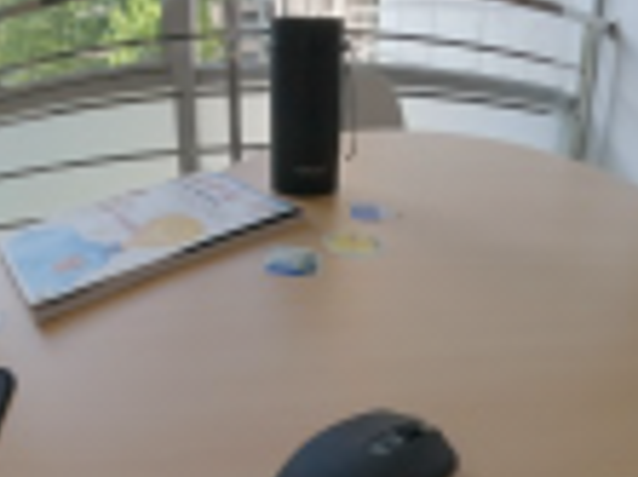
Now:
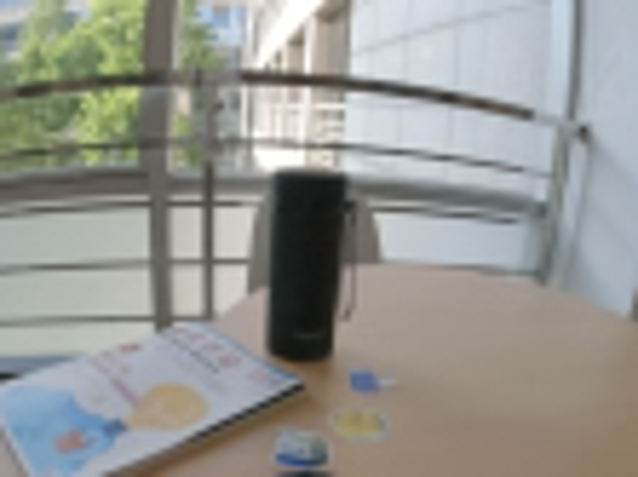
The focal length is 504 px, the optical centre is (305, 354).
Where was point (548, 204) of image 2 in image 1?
[579, 97]
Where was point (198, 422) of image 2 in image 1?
[190, 239]
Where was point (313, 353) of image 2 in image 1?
[315, 188]
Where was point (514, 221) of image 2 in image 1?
[547, 112]
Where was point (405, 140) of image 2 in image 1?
[432, 29]
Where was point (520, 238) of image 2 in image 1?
[553, 129]
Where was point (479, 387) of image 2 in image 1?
[486, 223]
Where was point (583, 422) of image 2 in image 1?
[594, 262]
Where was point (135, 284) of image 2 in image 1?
[163, 172]
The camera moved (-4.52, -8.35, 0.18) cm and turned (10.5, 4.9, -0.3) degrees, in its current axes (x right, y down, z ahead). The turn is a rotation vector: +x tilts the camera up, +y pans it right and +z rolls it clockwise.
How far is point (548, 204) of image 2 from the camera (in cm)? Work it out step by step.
Match in image 1: (579, 97)
Lens distortion: too large to triangulate
Depth: about 181.0 cm
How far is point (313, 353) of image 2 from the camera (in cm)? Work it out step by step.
Match in image 1: (315, 188)
Lens distortion: too large to triangulate
Depth: about 58.1 cm
